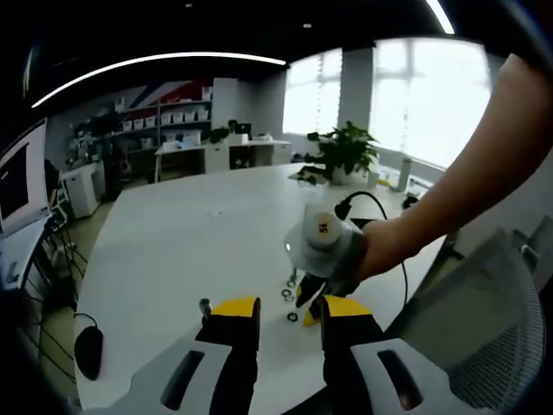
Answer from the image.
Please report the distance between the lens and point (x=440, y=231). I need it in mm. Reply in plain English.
Along the camera's viewing axis, point (x=440, y=231) is 147mm out.
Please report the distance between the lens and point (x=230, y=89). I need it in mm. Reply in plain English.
Along the camera's viewing axis, point (x=230, y=89) is 4803mm out.
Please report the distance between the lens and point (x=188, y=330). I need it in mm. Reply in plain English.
Along the camera's viewing axis, point (x=188, y=330) is 246mm out.
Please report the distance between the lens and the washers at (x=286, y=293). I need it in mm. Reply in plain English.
Along the camera's viewing axis, the washers at (x=286, y=293) is 341mm out.
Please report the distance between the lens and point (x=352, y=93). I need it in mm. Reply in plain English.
Along the camera's viewing axis, point (x=352, y=93) is 2476mm out.
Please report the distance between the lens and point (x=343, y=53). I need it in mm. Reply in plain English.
Along the camera's viewing axis, point (x=343, y=53) is 2355mm out.
